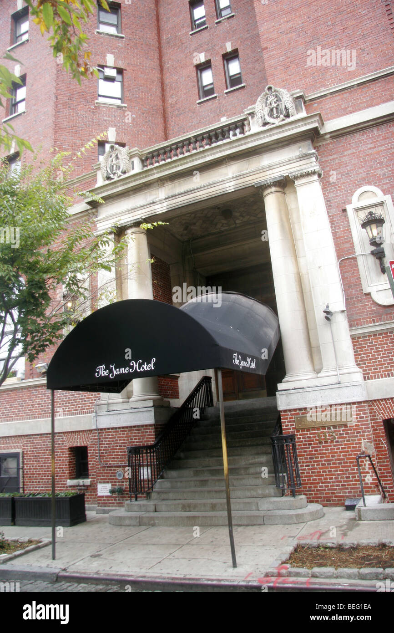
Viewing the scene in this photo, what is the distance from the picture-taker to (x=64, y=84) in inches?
685

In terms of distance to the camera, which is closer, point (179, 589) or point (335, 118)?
point (179, 589)

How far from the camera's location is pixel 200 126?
56.4 feet

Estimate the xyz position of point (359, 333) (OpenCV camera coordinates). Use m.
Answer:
(3.63, 0.37, 9.65)

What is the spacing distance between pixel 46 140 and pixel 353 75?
11.2 m

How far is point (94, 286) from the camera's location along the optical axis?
13.4m

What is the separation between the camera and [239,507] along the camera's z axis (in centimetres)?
845

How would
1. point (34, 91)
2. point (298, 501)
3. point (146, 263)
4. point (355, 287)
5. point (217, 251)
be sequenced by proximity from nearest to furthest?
point (298, 501), point (355, 287), point (146, 263), point (217, 251), point (34, 91)

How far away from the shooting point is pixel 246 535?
7.31 metres

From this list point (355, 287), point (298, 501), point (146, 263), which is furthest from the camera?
point (146, 263)

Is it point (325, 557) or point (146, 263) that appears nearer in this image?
point (325, 557)

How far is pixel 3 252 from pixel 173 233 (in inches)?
265

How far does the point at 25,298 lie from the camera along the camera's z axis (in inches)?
348

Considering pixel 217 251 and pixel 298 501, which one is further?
pixel 217 251

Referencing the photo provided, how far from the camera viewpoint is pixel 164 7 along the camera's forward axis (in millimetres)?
19859

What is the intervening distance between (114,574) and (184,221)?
32.0 ft

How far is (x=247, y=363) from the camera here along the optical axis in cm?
778

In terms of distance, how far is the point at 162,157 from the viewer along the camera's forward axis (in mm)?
12805

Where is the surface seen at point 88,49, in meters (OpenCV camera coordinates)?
(-4.57, -11.23, 18.19)

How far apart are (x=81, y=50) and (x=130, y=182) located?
597 centimetres

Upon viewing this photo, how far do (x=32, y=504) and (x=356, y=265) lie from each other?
31.3 ft

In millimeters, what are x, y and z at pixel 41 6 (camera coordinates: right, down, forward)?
(-2336, -4656, 6496)
